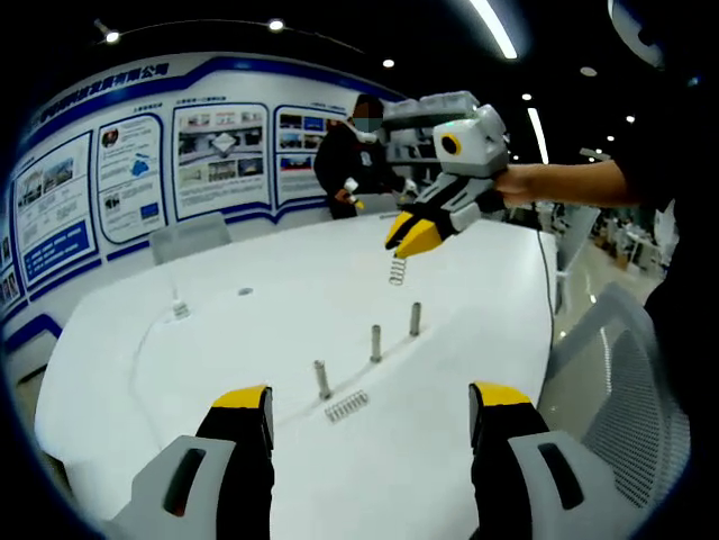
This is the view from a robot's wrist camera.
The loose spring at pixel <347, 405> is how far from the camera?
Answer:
25.0 centimeters
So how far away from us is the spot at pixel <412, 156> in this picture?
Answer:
234.2 centimeters
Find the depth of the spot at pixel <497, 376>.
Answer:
27.5 centimeters
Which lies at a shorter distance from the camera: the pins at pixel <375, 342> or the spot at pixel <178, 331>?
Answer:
the pins at pixel <375, 342>
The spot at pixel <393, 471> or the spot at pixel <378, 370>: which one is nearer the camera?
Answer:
the spot at pixel <393, 471>
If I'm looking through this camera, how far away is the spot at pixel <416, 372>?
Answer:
29.9 centimeters
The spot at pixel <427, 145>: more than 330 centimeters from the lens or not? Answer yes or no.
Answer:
no
